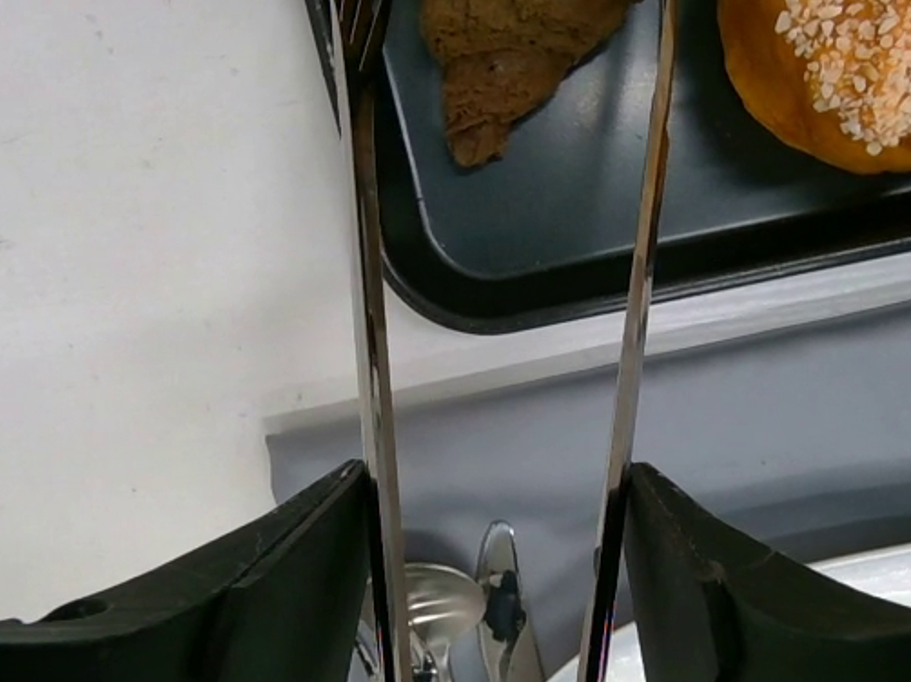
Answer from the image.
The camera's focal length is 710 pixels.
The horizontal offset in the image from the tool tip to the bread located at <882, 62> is 0.09 m right.
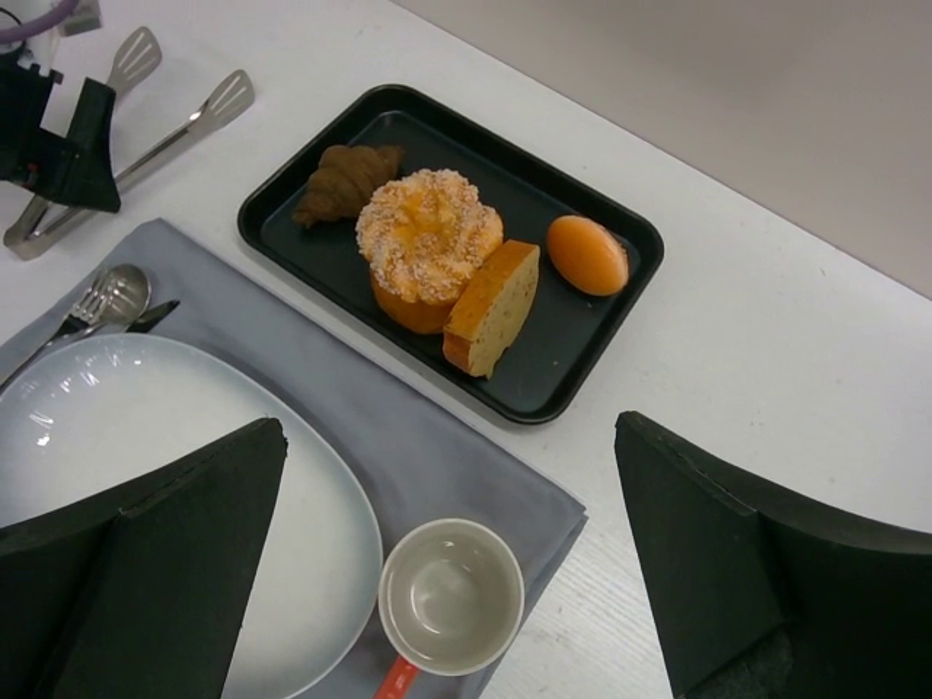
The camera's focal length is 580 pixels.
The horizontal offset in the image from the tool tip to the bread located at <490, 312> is 0.02 m right.
